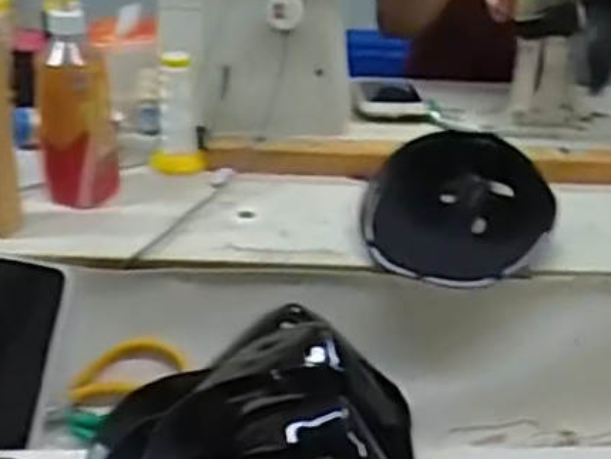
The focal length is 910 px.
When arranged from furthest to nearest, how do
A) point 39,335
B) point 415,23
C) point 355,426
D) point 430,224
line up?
1. point 415,23
2. point 430,224
3. point 39,335
4. point 355,426

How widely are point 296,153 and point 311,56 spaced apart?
0.334 feet

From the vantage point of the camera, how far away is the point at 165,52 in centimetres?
94.6

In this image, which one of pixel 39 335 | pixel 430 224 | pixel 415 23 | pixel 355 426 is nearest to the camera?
pixel 355 426

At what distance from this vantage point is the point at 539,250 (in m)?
0.797

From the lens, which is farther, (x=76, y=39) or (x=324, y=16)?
(x=324, y=16)

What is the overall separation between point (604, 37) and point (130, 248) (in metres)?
0.608

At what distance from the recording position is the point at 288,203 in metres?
0.887

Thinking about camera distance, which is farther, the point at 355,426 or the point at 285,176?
the point at 285,176

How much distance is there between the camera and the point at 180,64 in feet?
3.044

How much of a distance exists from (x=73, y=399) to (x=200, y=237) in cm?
18.2

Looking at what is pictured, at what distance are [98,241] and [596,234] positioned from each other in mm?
479

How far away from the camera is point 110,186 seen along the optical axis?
2.960 feet

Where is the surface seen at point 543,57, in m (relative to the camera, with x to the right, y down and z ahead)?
(0.267, -0.192, 1.017)

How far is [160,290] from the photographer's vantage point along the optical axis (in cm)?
78.7

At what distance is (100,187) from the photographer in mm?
888

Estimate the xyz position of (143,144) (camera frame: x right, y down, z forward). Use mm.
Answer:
(-183, -95, 1034)

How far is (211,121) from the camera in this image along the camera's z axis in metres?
1.001

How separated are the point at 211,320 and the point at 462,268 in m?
0.231

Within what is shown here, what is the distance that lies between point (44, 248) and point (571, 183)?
0.673 metres

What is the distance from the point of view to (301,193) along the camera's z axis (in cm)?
89.7

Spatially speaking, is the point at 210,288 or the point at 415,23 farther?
the point at 415,23

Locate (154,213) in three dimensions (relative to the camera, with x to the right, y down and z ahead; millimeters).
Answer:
(-144, -16, 878)
